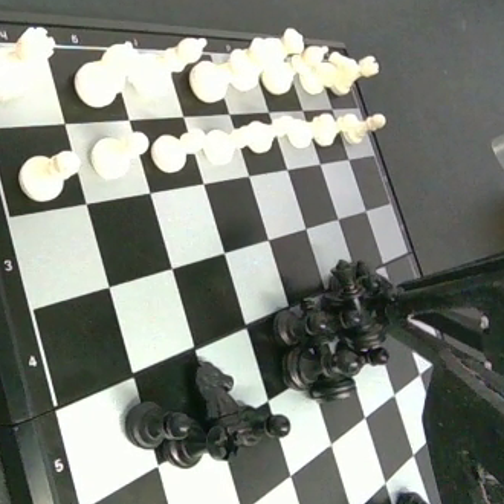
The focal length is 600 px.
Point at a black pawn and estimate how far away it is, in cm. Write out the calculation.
Pixel: (148, 426)
Edges: (127, 417), (180, 438)
Span in pixels = √((180 - 127)² + (438 - 417)²) = 57 px
Actual span ≈ 1.9 cm
Distance = focal length · actual span / span in pixels = 600 · 1.9 / 57 = 20.0 cm
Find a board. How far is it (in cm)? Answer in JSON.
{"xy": [101, 289], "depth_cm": 21.5}
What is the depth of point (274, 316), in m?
0.27
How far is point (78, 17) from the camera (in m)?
0.25
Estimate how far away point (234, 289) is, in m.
0.26
